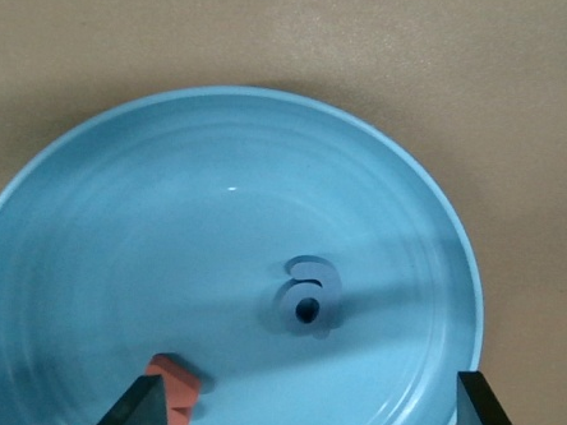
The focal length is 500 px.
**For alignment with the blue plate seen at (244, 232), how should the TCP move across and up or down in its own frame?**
Left 3.0cm, up 4.2cm.

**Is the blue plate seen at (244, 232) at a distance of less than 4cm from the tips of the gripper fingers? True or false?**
False.

